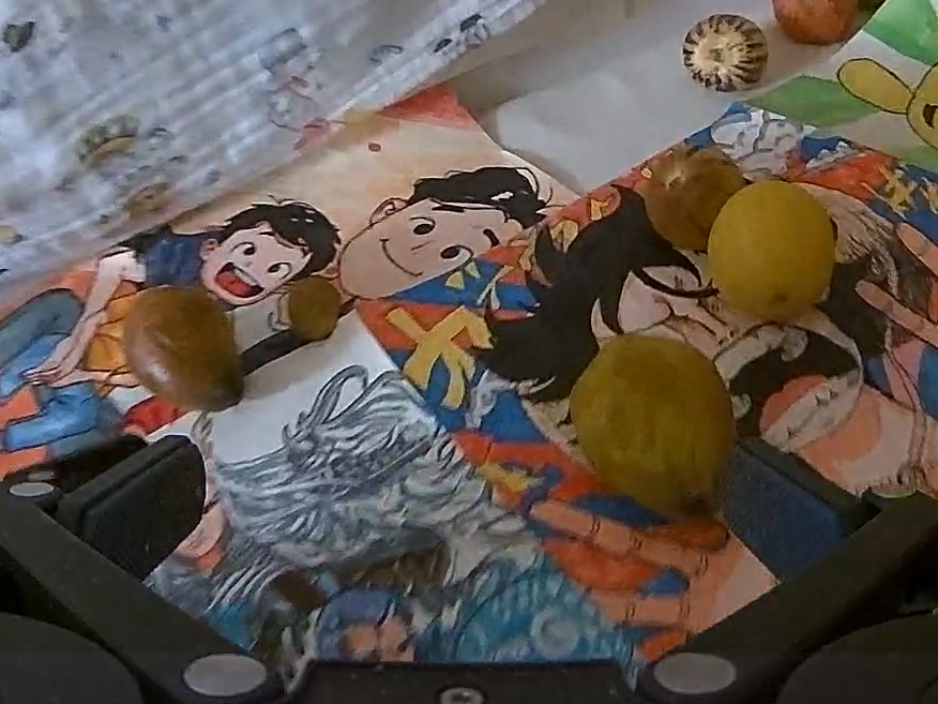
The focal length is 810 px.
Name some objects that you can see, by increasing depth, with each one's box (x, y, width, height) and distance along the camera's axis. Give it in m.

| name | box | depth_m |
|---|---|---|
| yellow-green round fruit | [570, 334, 166, 182] | 0.247 |
| colorful painting | [149, 316, 482, 356] | 0.291 |
| yellow-green round fruit | [709, 180, 127, 140] | 0.306 |
| yellow-green round fruit | [641, 147, 106, 106] | 0.352 |

